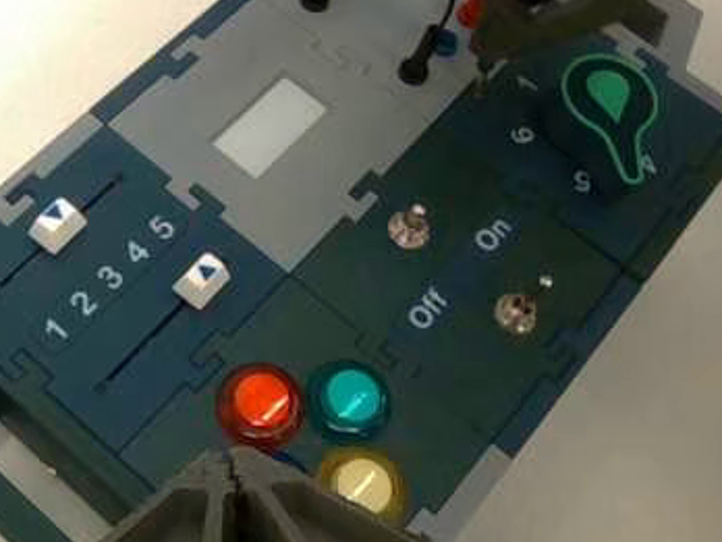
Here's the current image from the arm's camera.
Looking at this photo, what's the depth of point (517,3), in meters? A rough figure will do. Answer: 0.36 m.
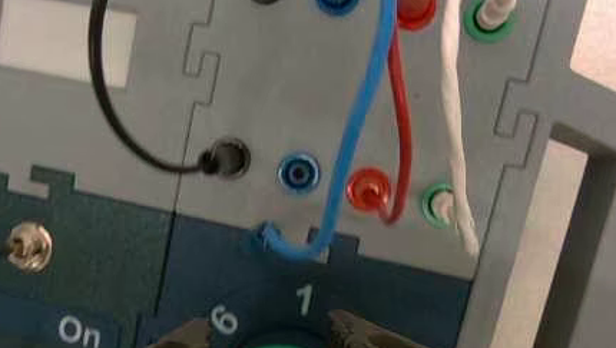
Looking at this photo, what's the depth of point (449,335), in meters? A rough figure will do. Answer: 0.20 m.
